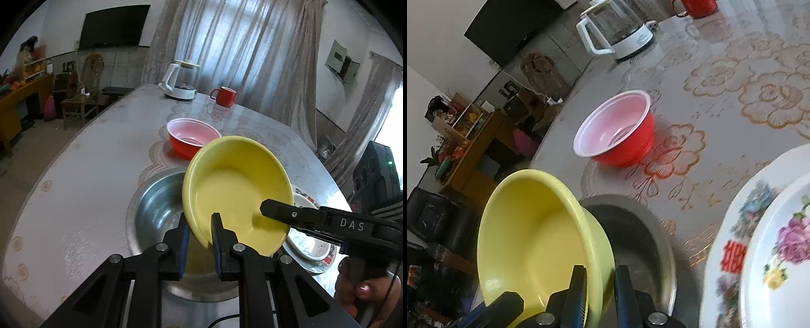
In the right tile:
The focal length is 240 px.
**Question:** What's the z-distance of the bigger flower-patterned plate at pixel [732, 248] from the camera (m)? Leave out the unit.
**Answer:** 0.126

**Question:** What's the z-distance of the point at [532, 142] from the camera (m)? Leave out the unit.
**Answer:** 2.702

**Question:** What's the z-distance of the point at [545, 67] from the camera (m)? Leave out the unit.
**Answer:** 2.121

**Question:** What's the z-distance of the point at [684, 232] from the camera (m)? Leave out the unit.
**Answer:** 0.197

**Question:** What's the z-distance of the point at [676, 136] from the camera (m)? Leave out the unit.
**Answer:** 0.287

